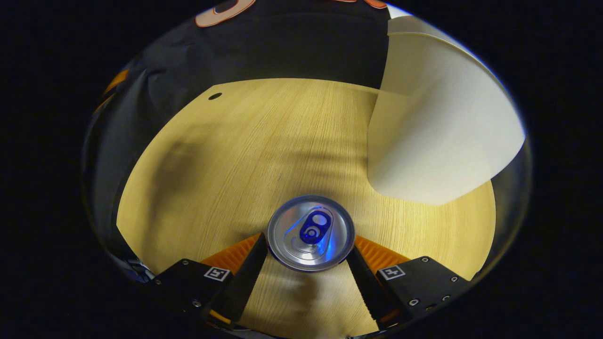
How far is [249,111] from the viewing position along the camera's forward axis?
0.326 meters

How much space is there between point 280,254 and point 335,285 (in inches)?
4.68

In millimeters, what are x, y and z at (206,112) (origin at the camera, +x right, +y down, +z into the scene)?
(-278, -200, 341)

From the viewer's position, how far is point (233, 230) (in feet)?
0.601

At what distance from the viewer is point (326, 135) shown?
0.275 metres

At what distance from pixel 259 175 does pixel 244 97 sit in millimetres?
310

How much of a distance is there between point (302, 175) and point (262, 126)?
15.4 cm

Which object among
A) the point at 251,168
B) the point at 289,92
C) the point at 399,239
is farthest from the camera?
the point at 289,92

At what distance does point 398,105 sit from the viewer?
123mm

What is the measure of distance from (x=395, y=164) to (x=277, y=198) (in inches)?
6.37

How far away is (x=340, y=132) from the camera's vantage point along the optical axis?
0.917 feet

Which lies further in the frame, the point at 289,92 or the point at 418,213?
the point at 289,92

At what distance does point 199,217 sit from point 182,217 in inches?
1.72

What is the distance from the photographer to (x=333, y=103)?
33.4 cm

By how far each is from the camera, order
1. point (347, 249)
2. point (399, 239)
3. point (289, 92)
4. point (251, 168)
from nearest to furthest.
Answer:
point (347, 249) < point (399, 239) < point (251, 168) < point (289, 92)

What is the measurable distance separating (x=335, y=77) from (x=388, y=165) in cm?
40.3

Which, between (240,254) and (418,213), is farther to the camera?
(418,213)

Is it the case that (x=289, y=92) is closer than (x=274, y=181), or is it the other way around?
(x=274, y=181)

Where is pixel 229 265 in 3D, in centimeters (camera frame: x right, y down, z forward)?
(-5.3, 7.5, 8.0)

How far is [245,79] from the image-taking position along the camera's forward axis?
43.0 centimetres

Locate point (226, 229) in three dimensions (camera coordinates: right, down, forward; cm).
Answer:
(-10.8, 9.1, 18.3)

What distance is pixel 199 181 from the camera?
8.85 inches

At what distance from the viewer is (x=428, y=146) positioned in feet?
0.326
